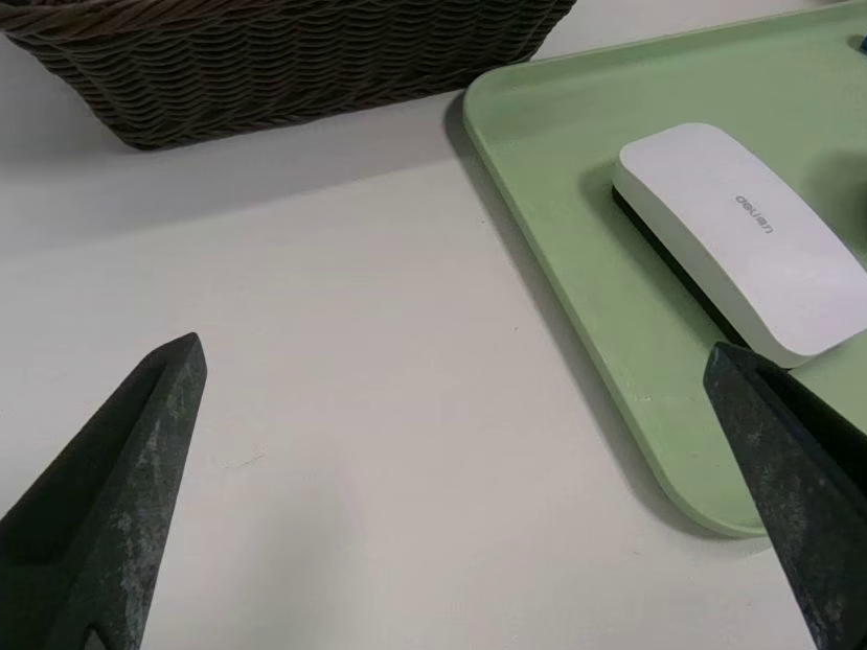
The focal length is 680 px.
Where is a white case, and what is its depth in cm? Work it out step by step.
Location: (747, 235)
Edges: (658, 133), (838, 345)
Span in pixels = sqrt((838 - 658)^2 + (345 - 133)^2) = 278 px
Physical span ≈ 12.8 cm
Distance from the camera = focal length * physical span / span in pixels = 680 * 12.8 / 278 = 31.3 cm
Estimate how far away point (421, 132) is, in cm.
35.6
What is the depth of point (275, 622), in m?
0.24
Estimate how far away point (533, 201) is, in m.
0.33
